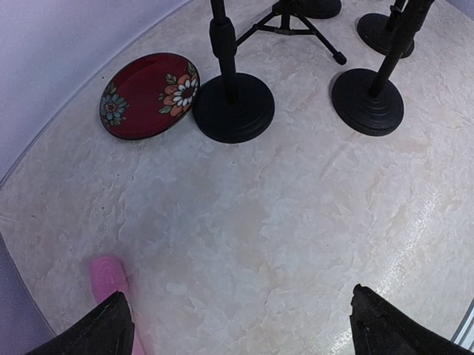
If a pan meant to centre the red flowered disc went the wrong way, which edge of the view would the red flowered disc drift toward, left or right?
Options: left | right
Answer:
left
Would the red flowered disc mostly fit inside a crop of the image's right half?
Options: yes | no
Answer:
no
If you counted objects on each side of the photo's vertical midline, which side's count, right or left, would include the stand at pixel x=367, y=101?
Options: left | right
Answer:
right
